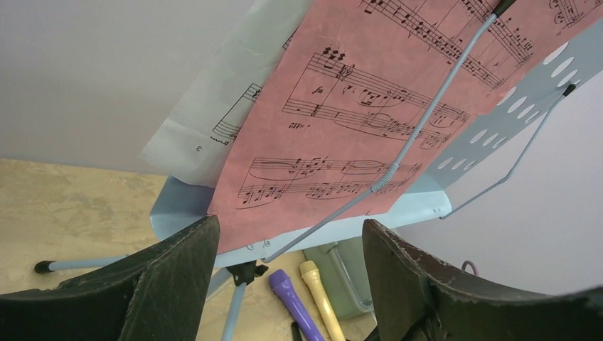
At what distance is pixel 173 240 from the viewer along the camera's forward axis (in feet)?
0.350

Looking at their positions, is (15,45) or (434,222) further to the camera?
(434,222)

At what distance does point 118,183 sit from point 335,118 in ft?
2.124

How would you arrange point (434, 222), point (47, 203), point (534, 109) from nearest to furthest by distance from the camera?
1. point (534, 109)
2. point (47, 203)
3. point (434, 222)

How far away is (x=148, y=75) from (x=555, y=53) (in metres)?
0.566

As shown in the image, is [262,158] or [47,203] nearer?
[262,158]

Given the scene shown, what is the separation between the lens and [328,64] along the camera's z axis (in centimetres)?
13.0

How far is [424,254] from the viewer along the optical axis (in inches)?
3.78

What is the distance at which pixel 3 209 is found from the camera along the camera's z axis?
0.490m

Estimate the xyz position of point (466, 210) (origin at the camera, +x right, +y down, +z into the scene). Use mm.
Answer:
(436, 105, 824)

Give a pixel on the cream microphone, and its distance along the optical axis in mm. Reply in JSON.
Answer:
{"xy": [318, 294], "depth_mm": 785}

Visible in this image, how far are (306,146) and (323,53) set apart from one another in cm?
5.4

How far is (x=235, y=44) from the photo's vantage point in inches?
4.29

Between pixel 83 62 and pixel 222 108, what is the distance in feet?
1.625

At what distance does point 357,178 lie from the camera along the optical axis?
0.226m

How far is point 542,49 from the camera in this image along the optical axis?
0.692ft

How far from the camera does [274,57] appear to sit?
11.4 centimetres

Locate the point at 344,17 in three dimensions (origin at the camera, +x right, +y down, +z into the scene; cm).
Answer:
(1.5, -5.8, 11.4)
